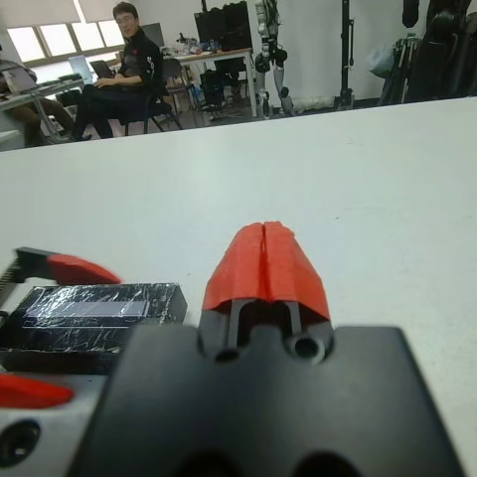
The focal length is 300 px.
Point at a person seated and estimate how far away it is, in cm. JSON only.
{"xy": [26, 113], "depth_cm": 249.7}
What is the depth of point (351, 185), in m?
0.346
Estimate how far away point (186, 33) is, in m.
3.388
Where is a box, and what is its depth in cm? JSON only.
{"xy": [66, 330], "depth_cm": 17.6}
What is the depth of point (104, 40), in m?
3.807
